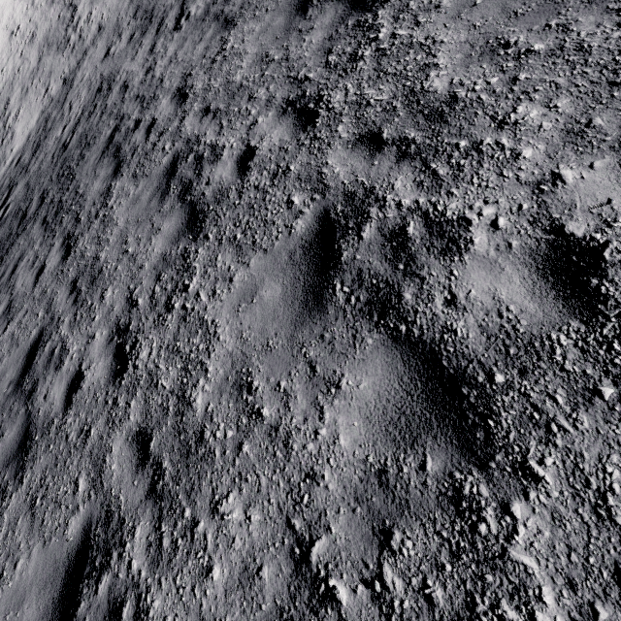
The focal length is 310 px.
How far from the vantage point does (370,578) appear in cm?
193

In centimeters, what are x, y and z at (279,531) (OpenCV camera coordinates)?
(-23, 163, 230)

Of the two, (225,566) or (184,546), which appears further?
(184,546)

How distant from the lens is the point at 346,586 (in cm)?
197

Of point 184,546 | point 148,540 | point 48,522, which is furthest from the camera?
point 48,522

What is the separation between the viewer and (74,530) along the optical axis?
10.9 ft

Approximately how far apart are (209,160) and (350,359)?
170 inches

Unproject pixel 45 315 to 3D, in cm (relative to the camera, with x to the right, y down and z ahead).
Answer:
(-507, 10, 593)

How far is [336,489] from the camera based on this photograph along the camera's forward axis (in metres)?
2.22

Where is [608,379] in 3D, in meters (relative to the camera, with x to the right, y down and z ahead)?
(1.68, 0.39, 1.75)

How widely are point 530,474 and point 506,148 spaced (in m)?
2.46

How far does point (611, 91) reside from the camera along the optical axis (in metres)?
2.36

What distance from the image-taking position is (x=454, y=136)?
2895 millimetres

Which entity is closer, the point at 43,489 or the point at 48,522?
the point at 48,522

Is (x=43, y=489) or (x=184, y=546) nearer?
(x=184, y=546)

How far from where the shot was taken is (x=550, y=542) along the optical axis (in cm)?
162

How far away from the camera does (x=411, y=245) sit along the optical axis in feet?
8.77

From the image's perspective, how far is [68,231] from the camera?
709 centimetres

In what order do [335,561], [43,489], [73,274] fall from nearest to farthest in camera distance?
[335,561]
[43,489]
[73,274]

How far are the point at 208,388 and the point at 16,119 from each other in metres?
19.4

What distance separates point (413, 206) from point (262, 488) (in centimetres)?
274

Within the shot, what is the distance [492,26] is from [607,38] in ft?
3.63

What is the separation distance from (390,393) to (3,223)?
46.1ft
